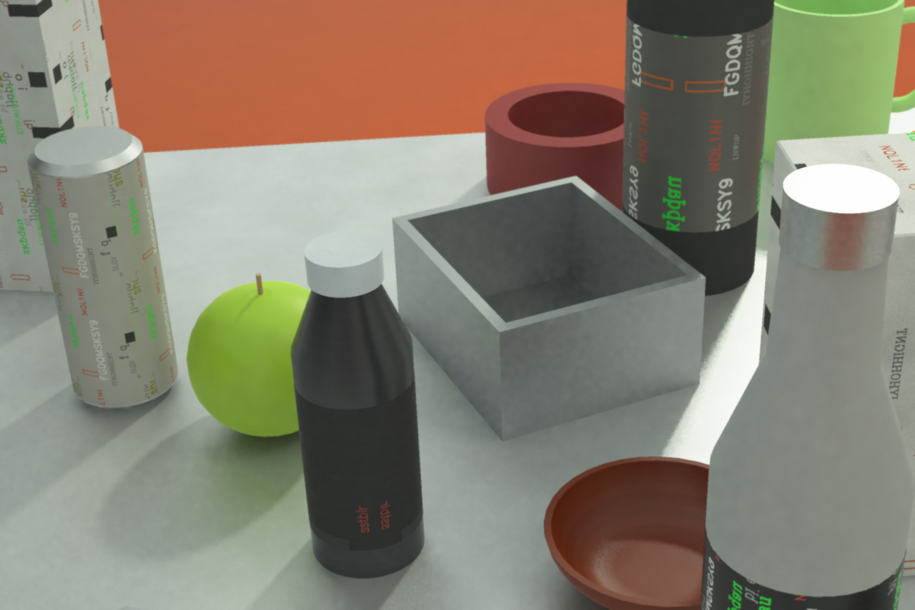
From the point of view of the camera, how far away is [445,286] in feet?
2.326

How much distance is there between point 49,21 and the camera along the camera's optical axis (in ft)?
2.484

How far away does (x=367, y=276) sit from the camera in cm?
54.7

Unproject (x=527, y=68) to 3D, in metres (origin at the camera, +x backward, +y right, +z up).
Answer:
(-2.859, 0.138, 0.467)

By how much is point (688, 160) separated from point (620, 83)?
2054 millimetres

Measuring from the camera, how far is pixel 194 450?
0.690 meters

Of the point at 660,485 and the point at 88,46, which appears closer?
the point at 660,485

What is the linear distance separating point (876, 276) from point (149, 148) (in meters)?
2.312

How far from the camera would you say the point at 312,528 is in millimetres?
609

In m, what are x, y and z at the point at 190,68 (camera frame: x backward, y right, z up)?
(-2.933, -0.541, 0.480)

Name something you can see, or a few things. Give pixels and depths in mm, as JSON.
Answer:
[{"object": "bottle", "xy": [357, 413], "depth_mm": 564}]

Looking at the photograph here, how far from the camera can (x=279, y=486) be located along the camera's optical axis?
26.09 inches

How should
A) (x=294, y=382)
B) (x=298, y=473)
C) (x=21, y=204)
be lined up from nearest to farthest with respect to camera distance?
1. (x=294, y=382)
2. (x=298, y=473)
3. (x=21, y=204)

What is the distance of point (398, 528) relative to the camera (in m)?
0.598

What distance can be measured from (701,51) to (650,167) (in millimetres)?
72

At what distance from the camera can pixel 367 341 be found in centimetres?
55.5

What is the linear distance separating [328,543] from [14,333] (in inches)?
11.04

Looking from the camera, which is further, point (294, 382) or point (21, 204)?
point (21, 204)
